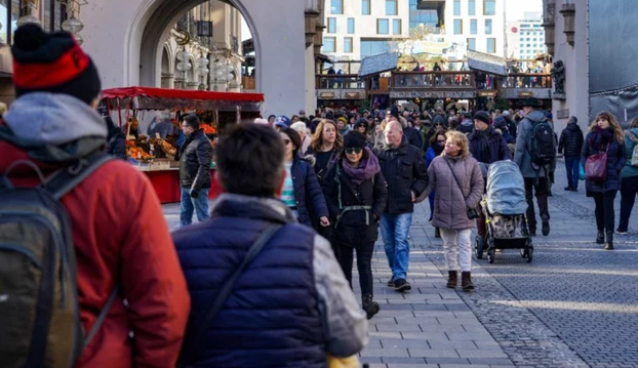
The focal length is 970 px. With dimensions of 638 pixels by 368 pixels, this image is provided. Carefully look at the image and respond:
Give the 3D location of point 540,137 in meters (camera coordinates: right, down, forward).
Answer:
(3.02, -0.63, 13.32)

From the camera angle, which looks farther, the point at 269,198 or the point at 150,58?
the point at 150,58

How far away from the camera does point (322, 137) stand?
9.06 m

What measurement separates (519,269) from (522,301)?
2.04 metres

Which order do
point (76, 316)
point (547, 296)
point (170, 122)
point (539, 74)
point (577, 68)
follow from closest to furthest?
point (76, 316)
point (547, 296)
point (170, 122)
point (577, 68)
point (539, 74)

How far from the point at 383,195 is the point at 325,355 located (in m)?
5.51

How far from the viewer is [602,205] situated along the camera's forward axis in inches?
488

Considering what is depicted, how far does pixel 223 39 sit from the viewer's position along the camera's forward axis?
159 feet

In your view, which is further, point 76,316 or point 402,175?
point 402,175

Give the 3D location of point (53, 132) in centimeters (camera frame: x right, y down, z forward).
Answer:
(-72, -14, 265)

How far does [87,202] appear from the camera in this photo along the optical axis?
2655 millimetres

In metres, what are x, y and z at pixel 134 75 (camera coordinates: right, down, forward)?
(-4.93, -2.91, 26.12)

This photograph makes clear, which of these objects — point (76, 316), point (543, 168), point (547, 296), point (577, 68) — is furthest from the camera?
point (577, 68)

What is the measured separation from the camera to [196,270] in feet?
9.29

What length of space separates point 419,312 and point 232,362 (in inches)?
222

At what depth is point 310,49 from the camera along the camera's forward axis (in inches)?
1105

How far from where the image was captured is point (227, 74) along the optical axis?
41.2 m

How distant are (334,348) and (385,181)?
5.78 meters

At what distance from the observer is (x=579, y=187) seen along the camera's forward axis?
21507 millimetres

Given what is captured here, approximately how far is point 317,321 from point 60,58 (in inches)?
41.5

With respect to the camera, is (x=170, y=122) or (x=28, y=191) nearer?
(x=28, y=191)

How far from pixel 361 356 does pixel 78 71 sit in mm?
4293

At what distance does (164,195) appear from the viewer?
749 inches
